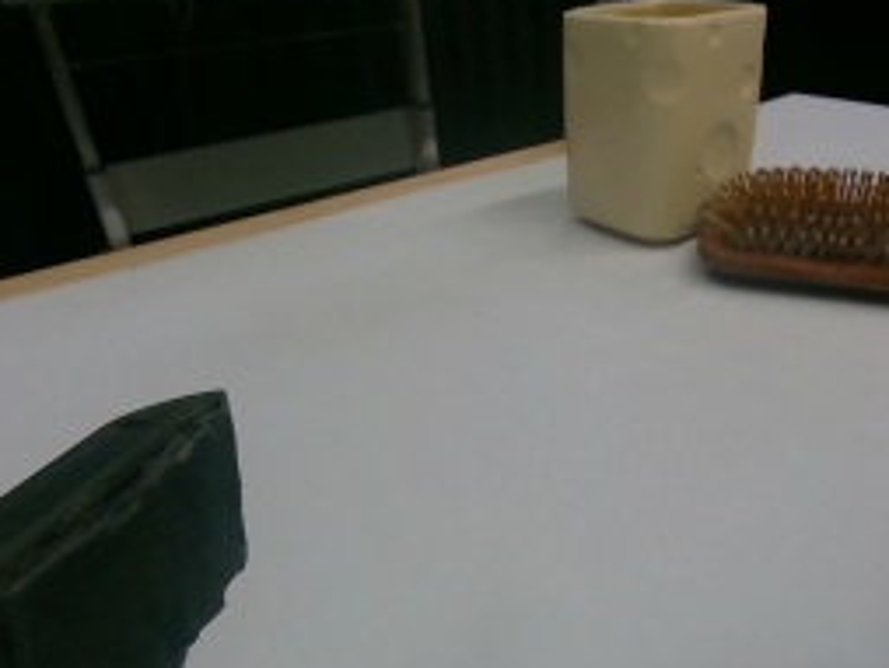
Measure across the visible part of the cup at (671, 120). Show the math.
Real size ≈ 9.9 cm
Opposite edges: (565, 120), (754, 120)
Apparent size = 754 − 565 = 189 px
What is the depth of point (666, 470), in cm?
24.6
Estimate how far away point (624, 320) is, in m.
0.337
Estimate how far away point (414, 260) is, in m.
0.407
